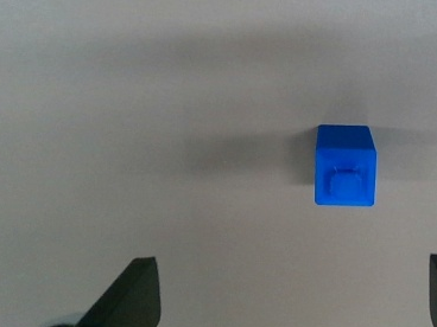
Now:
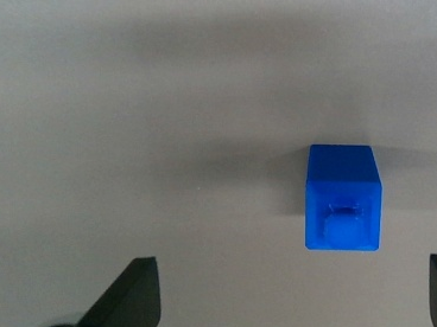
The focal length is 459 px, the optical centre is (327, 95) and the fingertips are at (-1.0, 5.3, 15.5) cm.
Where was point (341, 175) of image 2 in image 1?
[343, 143]
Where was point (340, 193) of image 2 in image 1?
[343, 158]
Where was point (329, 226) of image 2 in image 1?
[334, 184]
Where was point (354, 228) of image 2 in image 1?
[354, 184]
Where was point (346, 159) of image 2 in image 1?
[347, 132]
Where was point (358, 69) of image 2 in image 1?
[357, 62]
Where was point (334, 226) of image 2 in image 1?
[338, 183]
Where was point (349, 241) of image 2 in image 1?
[351, 196]
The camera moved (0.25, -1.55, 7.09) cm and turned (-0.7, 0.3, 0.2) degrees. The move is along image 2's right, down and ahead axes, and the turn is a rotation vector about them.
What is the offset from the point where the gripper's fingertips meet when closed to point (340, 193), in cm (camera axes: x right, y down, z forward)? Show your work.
In image 1: (343, 158)
Lens distortion: small
With the camera's turn undone = (343, 158) rotated by (0.7, -0.3, -0.2) degrees = (341, 152)
Parallax in y = 152 − 193 = -41 px
Pixels from centre = 152 − 95 = 57 px
Depth = (focal length × move down − pixels from centre × move ahead) ÷ parallax = (459 × (-1.55) − 57 × 7.09) ÷ (-41) = (-711.45 − 404.13) ÷ (-41) = -1115.58 ÷ (-41) = 27.2 cm
Right of the camera = (x − centre x) × depth ÷ focal length = (340 − 327) × 27.2 ÷ 459 = 0.8 cm
Down from the camera = (y − centre y) × depth ÷ focal length = (193 − 95) × 27.2 ÷ 459 = 5.8 cm
Offset = (right, down, depth) − fingertips = (0.8, 5.8, 27.2) − (-1.0, 5.3, 15.5) = (1.8, 0.5, 11.7) cm
If I closed now, would that point be between the fingertips? no
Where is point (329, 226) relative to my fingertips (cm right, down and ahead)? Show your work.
In image 1: (334, 184)
Lens distortion: small
With the camera's turn undone = (334, 184) rotated by (0.7, -0.3, -0.2) degrees = (332, 178)
Parallax in y = 178 − 226 = -48 px
Pixels from centre = 178 − 95 = 83 px
Depth = (focal length × move down − pixels from centre × move ahead) ÷ parallax = (459 × (-1.55) − 83 × 7.09) ÷ (-48) = (-711.45 − 588.47) ÷ (-48) = -1299.92 ÷ (-48) = 27.1 cm
Right of the camera = (x − centre x) × depth ÷ focal length = (329 − 327) × 27.1 ÷ 459 = 0.1 cm
Down from the camera = (y − centre y) × depth ÷ focal length = (226 − 95) × 27.1 ÷ 459 = 7.7 cm
Offset = (right, down, depth) − fingertips = (0.1, 7.7, 27.1) − (-1.0, 5.3, 15.5) = (1.1, 2.4, 11.6) cm
If I closed now, would that point be between the fingertips? no
